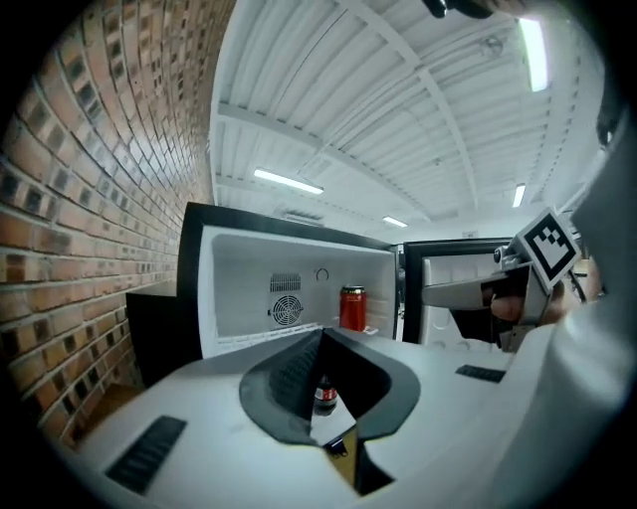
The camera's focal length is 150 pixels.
The red can at (353, 308) lies at a distance from the spot at pixel (317, 158) of about 2.24 m.
The spot at pixel (435, 337) lies at a distance from the spot at pixel (298, 308) of about 0.35 m.
The spot at pixel (423, 148) lies at a distance from the spot at pixel (432, 217) of about 2.80 m.
The spot at pixel (424, 173) lies at a distance from the spot at pixel (275, 201) of about 2.96 m.
In camera coordinates, the red can at (353, 308) has a depth of 0.33 m.
